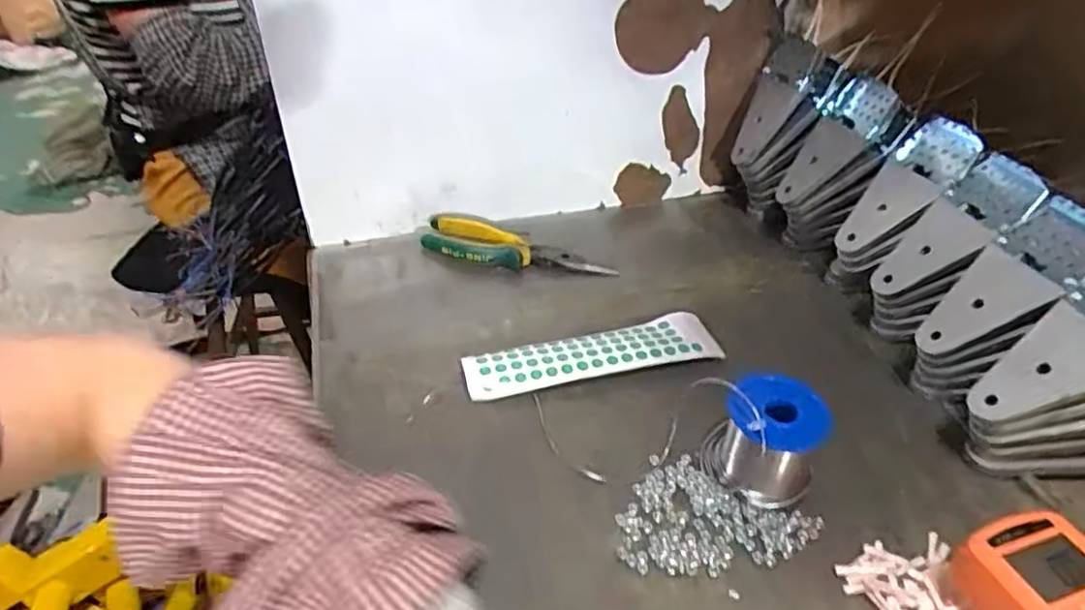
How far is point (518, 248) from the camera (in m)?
0.648
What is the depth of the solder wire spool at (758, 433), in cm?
45.0
